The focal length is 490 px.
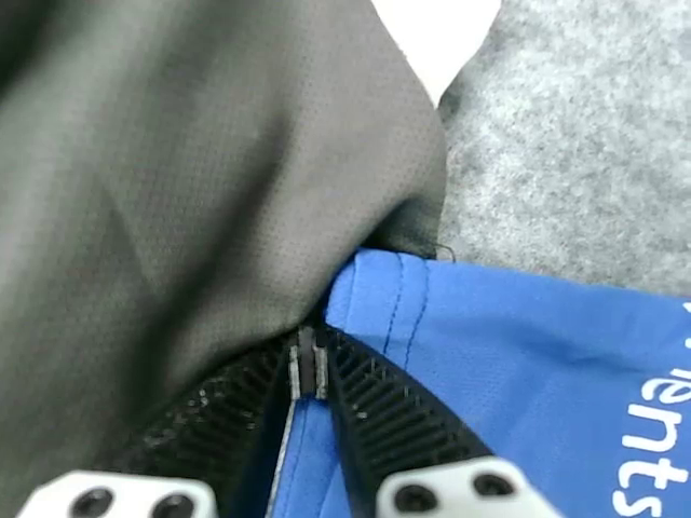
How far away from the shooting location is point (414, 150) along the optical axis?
11.0cm

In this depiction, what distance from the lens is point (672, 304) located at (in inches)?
4.56

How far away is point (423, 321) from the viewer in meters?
0.12

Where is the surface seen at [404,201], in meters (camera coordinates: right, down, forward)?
(0.016, -0.012, 0.112)

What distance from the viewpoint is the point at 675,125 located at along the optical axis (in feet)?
0.42

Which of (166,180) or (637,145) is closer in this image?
(166,180)

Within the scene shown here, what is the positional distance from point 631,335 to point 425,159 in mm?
64

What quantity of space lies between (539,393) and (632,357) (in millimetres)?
23

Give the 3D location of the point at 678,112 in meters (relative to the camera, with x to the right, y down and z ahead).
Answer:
(0.089, -0.036, 0.127)

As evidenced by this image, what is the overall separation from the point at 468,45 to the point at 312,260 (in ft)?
0.22

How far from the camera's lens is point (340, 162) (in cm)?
11.3

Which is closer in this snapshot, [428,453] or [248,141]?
[428,453]

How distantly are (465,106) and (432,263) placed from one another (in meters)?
0.04

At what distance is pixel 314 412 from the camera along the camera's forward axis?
4.60 inches

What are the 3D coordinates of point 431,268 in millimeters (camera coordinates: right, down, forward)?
(23, 4, 115)

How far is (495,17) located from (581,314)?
0.253 feet

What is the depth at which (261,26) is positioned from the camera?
108mm

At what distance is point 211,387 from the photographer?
9.9cm

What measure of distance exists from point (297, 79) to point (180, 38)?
0.086 feet

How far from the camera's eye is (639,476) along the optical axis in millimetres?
121

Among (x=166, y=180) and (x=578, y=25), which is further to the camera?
(x=578, y=25)
